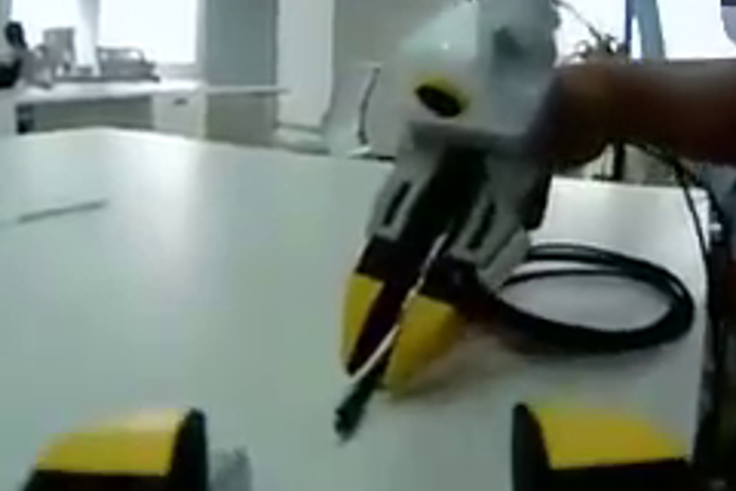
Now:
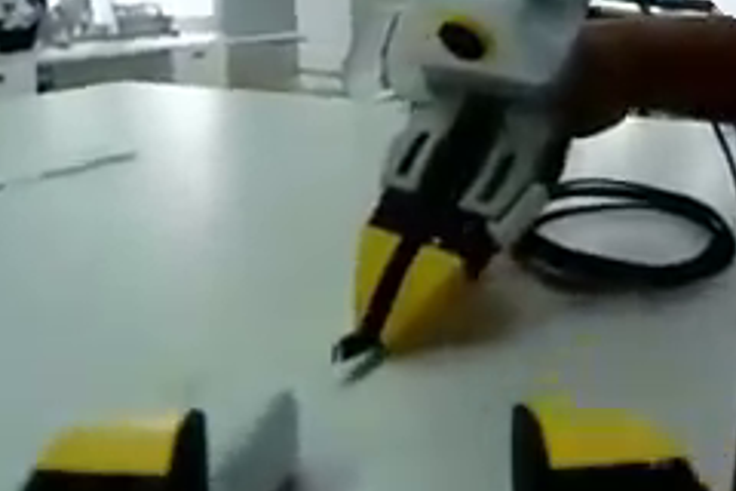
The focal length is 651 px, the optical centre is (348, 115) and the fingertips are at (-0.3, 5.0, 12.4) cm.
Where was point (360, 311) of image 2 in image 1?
[344, 356]
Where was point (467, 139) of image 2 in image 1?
[449, 189]
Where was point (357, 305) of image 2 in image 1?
[342, 350]
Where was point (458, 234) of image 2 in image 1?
[447, 282]
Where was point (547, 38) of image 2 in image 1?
[520, 91]
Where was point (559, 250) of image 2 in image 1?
[520, 314]
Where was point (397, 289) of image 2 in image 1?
[383, 335]
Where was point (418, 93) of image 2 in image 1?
[401, 145]
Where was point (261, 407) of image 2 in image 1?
[228, 456]
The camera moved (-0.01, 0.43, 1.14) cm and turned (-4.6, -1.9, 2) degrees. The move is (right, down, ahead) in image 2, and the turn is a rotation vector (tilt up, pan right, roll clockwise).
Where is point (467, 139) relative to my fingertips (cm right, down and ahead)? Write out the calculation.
Match in image 1: (449, 189)
Lens distortion: small
Corrected for the turn = (449, 189) rotated by (4.6, 1.9, -2) degrees = (472, 133)
Parallax in y = 133 - 139 = -6 px, too small to triangulate
Estimated depth ~ 31.8 cm
Right of the camera = (x - centre x) * depth / focal length = (467 - 348) * 31.8 / 651 = 5.8 cm
Down from the camera = (y - centre y) * depth / focal length = (139 - 115) * 31.8 / 651 = 1.2 cm
Offset = (right, down, depth) - fingertips = (5.8, 1.2, 31.8) - (-0.3, 5.0, 12.4) = (6.1, -3.8, 19.4) cm
Between the fingers? no
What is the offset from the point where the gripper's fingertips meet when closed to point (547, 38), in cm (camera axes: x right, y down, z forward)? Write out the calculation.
Match in image 1: (520, 91)
Lens distortion: too large to triangulate
Estimated depth ~ 27.2 cm
Right of the camera ~ 8.6 cm
Down from the camera ~ -3.4 cm
Offset = (right, down, depth) - fingertips = (8.6, -3.4, 27.2) - (-0.3, 5.0, 12.4) = (8.9, -8.4, 14.8) cm
Between the fingers? no
